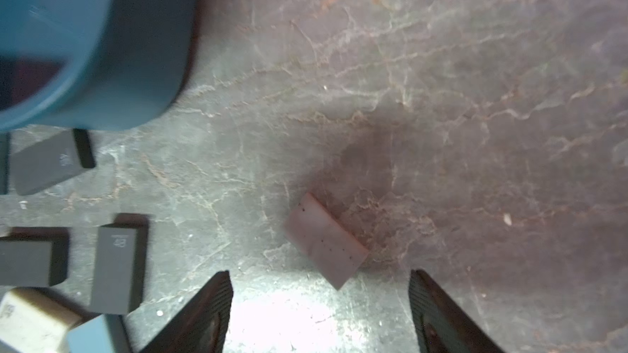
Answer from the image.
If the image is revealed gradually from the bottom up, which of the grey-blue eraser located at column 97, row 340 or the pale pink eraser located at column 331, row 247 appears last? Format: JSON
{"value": "the pale pink eraser"}
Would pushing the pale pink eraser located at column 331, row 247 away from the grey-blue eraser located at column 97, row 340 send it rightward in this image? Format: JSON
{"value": "yes"}
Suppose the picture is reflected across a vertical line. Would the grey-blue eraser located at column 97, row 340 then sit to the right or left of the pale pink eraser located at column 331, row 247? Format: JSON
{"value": "right"}
